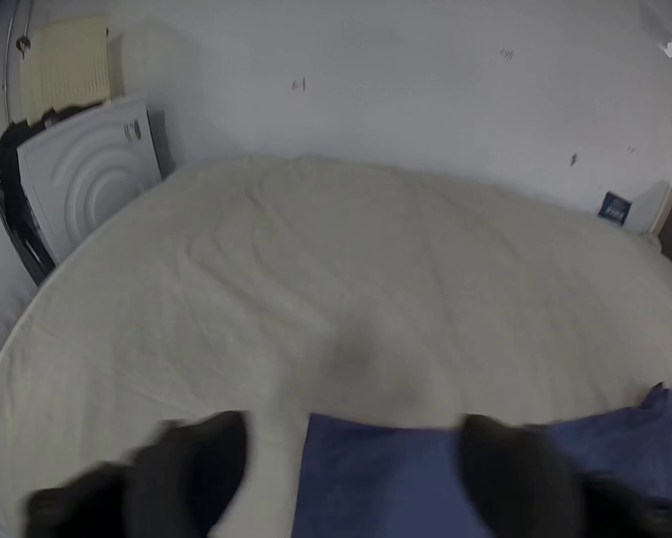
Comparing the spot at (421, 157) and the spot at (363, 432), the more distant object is the spot at (421, 157).
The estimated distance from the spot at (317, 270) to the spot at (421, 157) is 26.3 inches.
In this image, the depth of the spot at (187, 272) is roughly 14.2 inches.
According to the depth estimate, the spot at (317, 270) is 14.2 inches from the camera.
